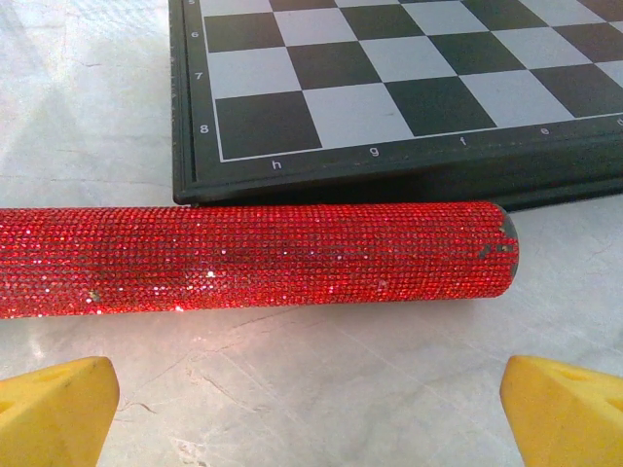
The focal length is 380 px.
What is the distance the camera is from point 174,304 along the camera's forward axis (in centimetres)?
12.9

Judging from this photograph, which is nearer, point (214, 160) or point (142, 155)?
point (214, 160)

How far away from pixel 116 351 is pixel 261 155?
93 millimetres

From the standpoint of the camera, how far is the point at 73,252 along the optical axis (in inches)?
4.74

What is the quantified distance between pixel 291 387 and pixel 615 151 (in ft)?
0.576

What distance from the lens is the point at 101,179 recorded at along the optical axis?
0.637 feet

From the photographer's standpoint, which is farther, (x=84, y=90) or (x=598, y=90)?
(x=84, y=90)

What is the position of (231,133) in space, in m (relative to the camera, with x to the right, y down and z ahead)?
(-0.031, -0.041, 0.156)

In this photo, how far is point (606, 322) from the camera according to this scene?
15.8 centimetres

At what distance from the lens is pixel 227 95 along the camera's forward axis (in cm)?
17.1

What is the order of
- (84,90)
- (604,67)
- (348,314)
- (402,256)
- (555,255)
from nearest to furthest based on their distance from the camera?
1. (402,256)
2. (348,314)
3. (555,255)
4. (604,67)
5. (84,90)

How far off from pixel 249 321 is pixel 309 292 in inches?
1.40

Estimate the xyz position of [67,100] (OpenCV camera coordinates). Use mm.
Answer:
(-146, -82, 232)

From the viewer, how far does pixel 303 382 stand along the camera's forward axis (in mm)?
139

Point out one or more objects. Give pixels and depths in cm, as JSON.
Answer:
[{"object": "chessboard", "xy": [409, 78], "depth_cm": 18.6}, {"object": "red tube", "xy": [253, 255], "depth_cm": 12.5}]

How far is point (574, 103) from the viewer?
179 mm

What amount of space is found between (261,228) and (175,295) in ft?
0.118

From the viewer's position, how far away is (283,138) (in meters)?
0.156
